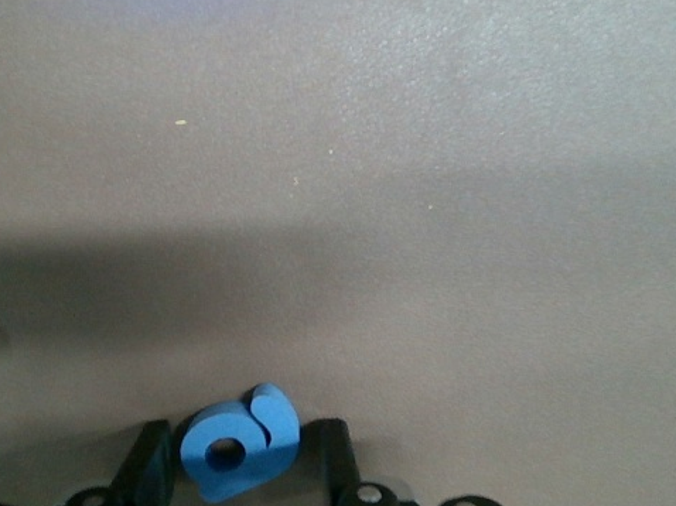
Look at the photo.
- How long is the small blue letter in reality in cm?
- 3.5cm.
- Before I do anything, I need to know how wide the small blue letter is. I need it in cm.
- 2.5cm.
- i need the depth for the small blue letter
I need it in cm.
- 14.9cm.
